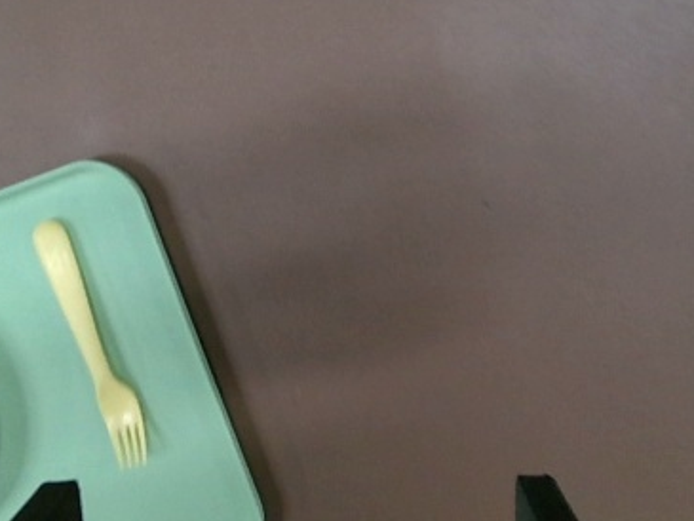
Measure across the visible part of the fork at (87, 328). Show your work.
Actual size ≈ 16.2 cm
Endpoints: (46, 220), (140, 463)
Size in pixels = √((140 - 46)² + (463 - 220)²) = 261 px
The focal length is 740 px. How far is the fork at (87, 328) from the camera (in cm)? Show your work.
Depth = focal length · actual size / size in pixels = 740 · 16.2 / 261 = 45.9 cm
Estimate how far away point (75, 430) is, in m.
0.468
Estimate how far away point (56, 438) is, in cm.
47.2
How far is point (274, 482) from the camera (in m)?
0.448
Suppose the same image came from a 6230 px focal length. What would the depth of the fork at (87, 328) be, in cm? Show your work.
Depth = focal length · actual size / size in pixels = 6230 · 16.2 / 261 = 386.7 cm
